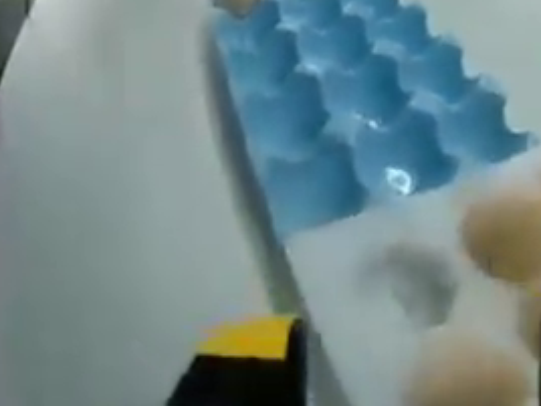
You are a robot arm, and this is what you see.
**What's the distance between the spot at pixel (408, 114) and the blue egg tray seen at (348, 97)?
1: 6.0 cm 2: 2.3 cm 3: 3.7 cm**
3

**distance from camera to the blue egg tray seen at (348, 97)?
1: 108.7 cm 2: 38.4 cm 3: 64.6 cm 4: 22.8 cm**
4

**how far away is the spot at pixel (342, 75) from the camera in this shot
1: 14.4 cm 2: 23.4 cm 3: 62.1 cm 4: 38.1 cm**
2

**Work out how far the spot at pixel (227, 386) is from the camera's viewpoint.
1: 14.4 cm 2: 8.8 cm**
2

**Where along the depth axis is the spot at pixel (267, 176), counting from the camera?
1: 20.3 cm 2: 37.9 cm 3: 10.8 cm**
1

